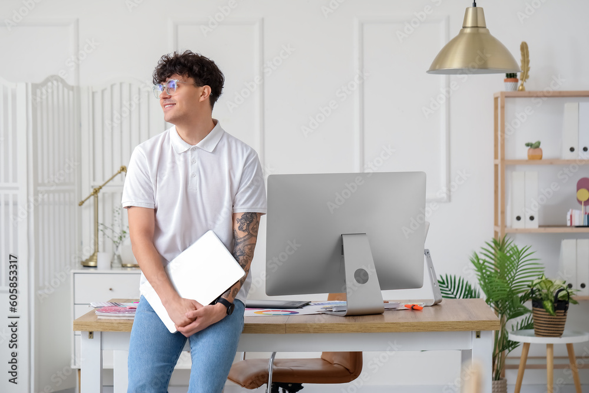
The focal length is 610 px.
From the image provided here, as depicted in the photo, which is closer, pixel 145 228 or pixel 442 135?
pixel 145 228

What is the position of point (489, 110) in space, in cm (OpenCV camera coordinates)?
(121, -53, 379)

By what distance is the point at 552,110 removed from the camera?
3771 mm

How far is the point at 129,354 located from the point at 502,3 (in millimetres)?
3125

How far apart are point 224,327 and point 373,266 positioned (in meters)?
0.53

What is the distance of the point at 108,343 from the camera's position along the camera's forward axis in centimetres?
191

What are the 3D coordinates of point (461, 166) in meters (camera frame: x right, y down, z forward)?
(1.04, -0.19, 3.79)

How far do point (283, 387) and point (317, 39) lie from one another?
2172 mm

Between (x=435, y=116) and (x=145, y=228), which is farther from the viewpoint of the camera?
(x=435, y=116)

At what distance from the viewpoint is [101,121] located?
380cm

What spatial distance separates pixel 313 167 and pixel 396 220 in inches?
72.3

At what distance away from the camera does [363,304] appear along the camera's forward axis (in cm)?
197

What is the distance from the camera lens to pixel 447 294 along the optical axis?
3.44 m

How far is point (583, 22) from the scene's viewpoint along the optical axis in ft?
12.3

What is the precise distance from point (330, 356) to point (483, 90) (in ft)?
6.74

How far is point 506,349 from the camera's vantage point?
346 cm

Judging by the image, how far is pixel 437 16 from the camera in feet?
12.3

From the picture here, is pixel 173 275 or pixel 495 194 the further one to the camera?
pixel 495 194

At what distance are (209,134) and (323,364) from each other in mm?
1193

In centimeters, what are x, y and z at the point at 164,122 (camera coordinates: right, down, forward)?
(-81, -46, 376)

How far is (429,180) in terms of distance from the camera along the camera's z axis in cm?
380
